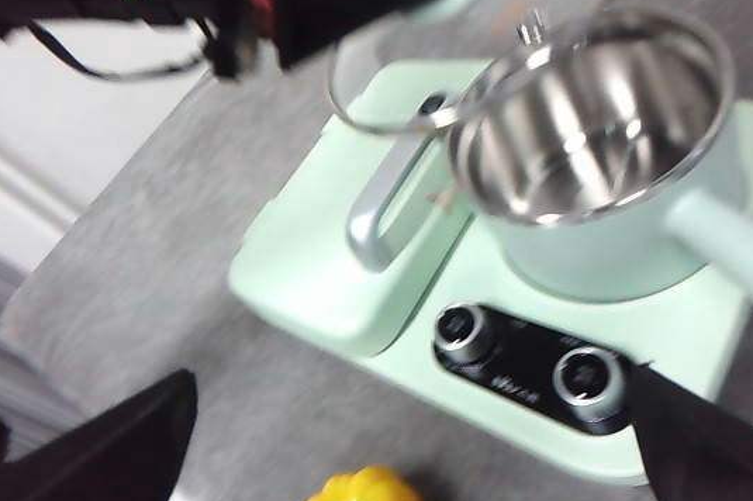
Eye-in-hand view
Could you estimate how far the knob located at (590, 384) is from the fingertips of the gripper?
9.0 inches

